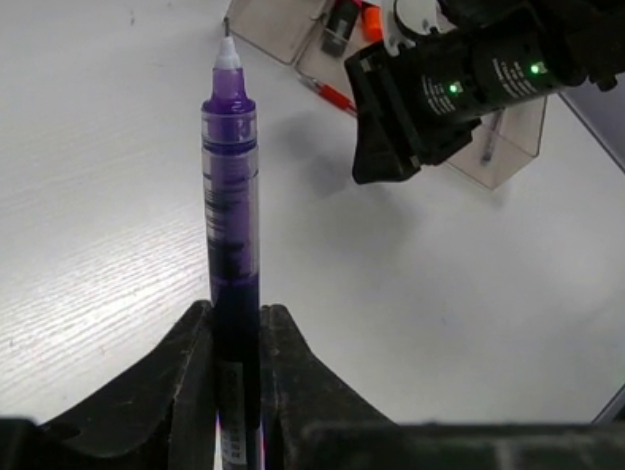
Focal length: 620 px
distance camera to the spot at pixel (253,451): 13.6 cm
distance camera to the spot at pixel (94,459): 4.3 cm
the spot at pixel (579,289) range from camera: 61.9 cm
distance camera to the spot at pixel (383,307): 50.4 cm
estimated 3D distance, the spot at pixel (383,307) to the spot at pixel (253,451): 37.5 cm
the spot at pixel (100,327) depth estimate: 39.5 cm
